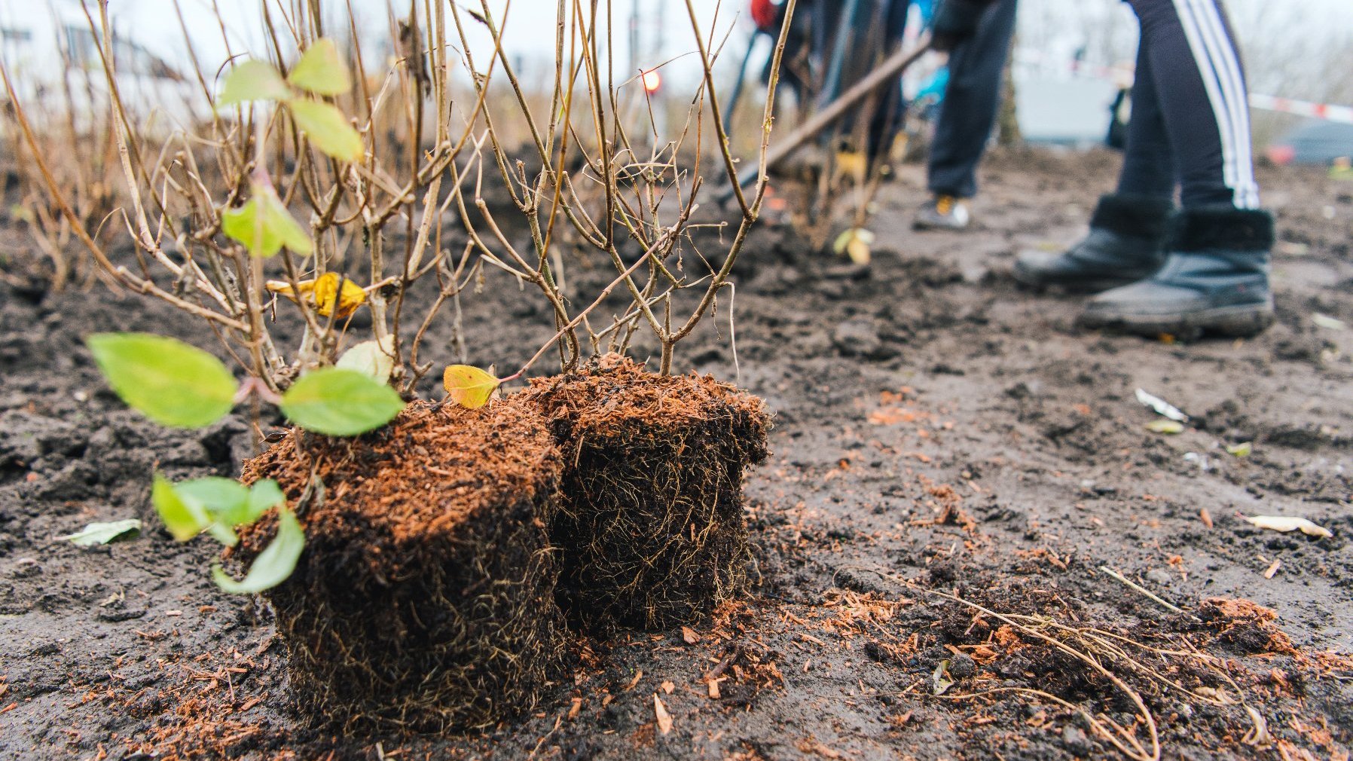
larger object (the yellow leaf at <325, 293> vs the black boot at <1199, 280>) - The black boot
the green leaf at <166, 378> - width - 34 mm
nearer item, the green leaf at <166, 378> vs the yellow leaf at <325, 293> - The green leaf
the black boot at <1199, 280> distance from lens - 1243 mm
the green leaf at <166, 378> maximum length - 67 mm
